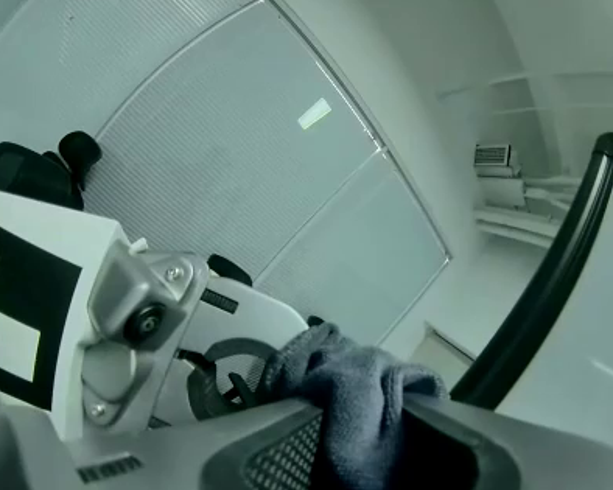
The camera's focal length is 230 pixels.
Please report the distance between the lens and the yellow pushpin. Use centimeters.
No yellow pushpin visible.
What depth does the camera see the dark cloth at? Use centimeters.
7.1 centimetres.
